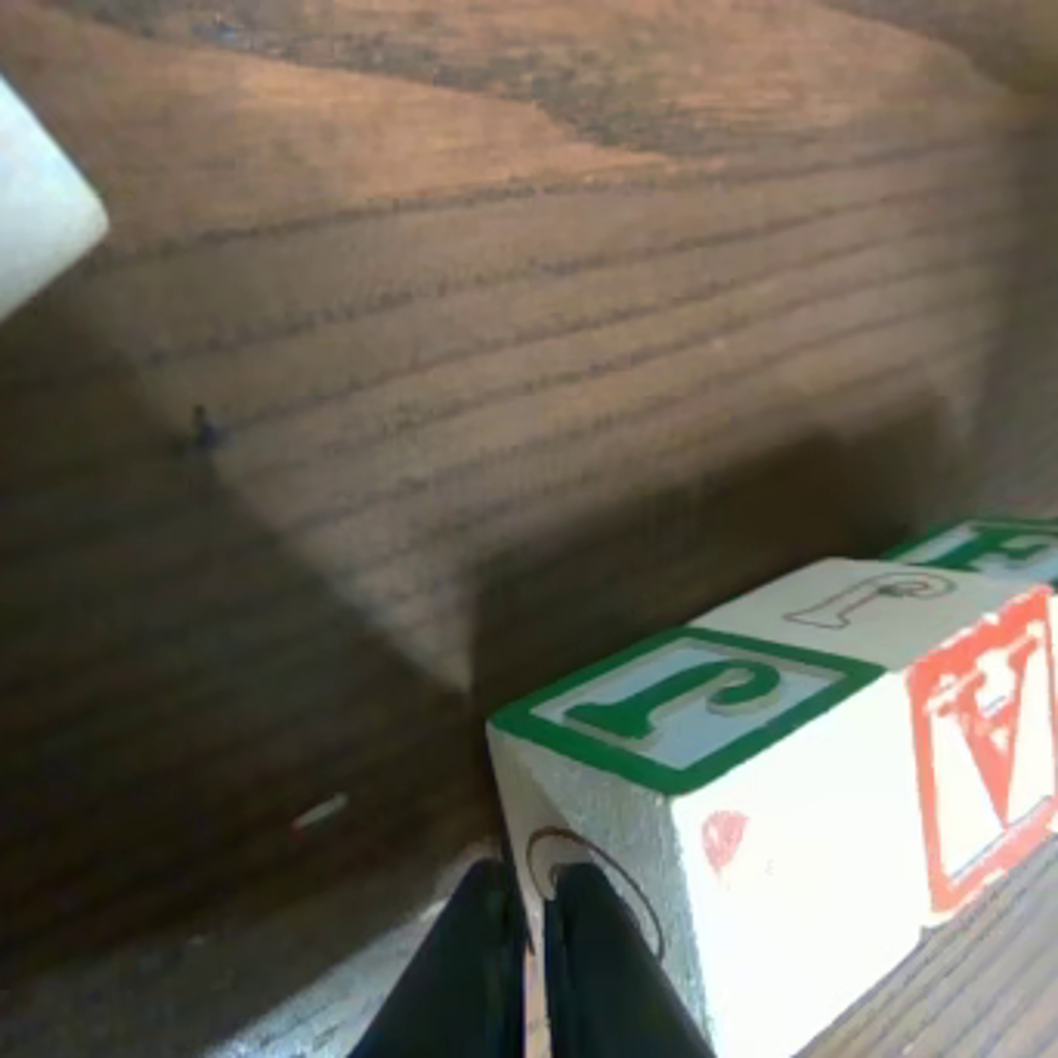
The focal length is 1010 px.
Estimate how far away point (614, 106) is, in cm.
10.8
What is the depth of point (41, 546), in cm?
7.6
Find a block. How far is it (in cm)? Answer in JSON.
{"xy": [796, 762], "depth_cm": 8.8}
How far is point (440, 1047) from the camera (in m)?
0.062
